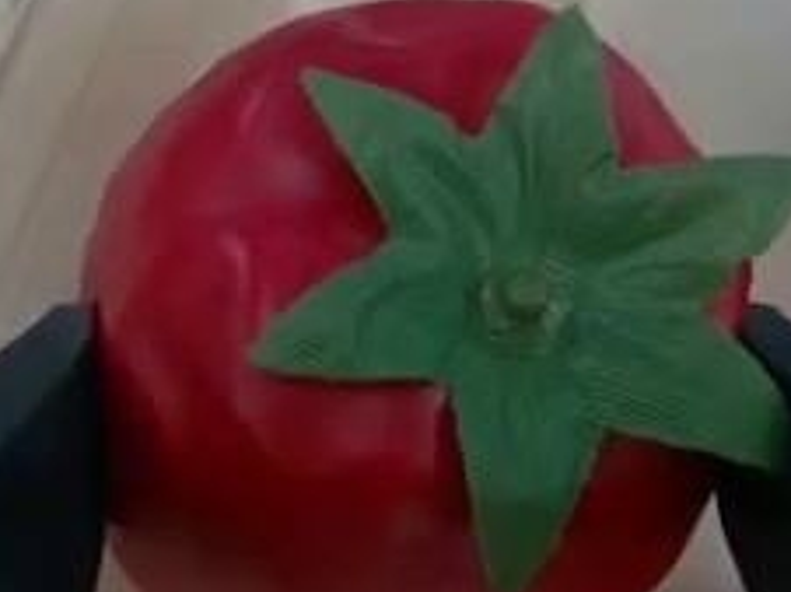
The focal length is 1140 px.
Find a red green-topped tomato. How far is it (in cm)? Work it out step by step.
Pixel: (397, 352)
Edges: (103, 346), (740, 346)
Size in the image = 740 - 103 = 637 px
Real size ~ 5.2 cm
Depth = focal length * real size / size in the image = 1140 * 5.2 / 637 = 9.3 cm
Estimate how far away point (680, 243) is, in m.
0.092
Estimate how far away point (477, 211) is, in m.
0.092
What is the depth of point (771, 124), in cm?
18.0
